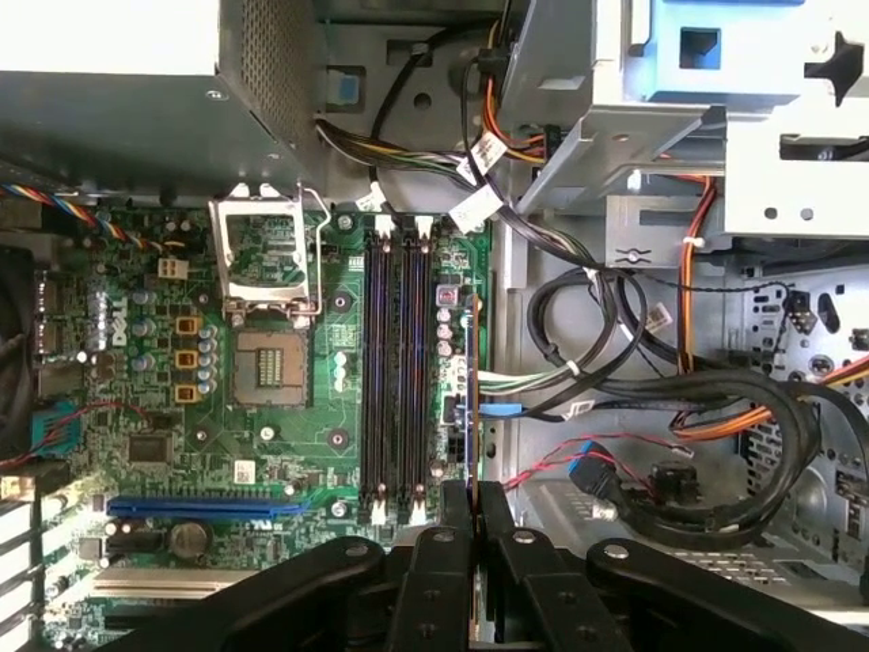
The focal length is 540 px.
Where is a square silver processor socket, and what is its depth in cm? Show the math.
Pixel: (268, 367)
Edge pixels: (234, 368), (307, 368)
Span in the image = 307 − 234 = 73 px
Real span ≈ 4.0 cm
Depth = focal length × real span ÷ span in the image = 540 × 4.0 ÷ 73 = 29.6 cm
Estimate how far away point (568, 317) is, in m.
0.308
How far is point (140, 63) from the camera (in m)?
0.150
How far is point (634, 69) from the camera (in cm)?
14.7
